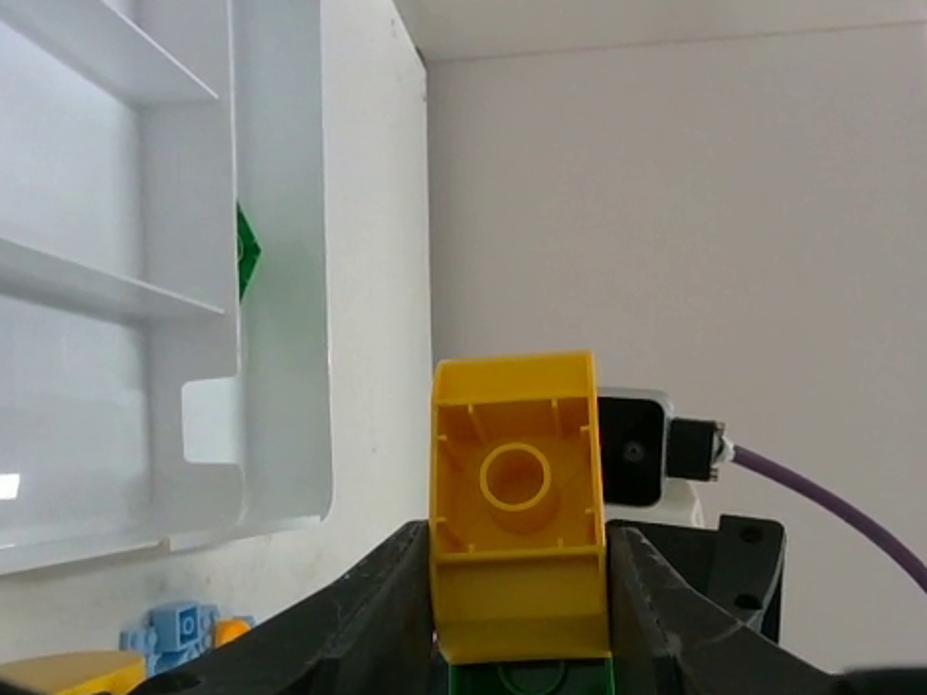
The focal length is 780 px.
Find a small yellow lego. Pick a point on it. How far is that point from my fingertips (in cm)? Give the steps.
Where the fingertips would meet: pixel (532, 539), depth ~ 14.9 cm
Small yellow lego: pixel (516, 484), depth ~ 15.0 cm
Forward = object depth - fingertip depth = 15.0 - 14.9 = 0.1 cm
Right of the fingertips ~ -0.3 cm
Down from the fingertips ~ -1.1 cm
Total distance = sqrt(forward**2 + right**2 + down**2) = sqrt(0.1**2 + (-0.3)**2 + (-1.1)**2) = 1.1 cm
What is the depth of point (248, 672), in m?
0.08
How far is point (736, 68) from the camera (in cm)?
78.0
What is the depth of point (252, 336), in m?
0.36
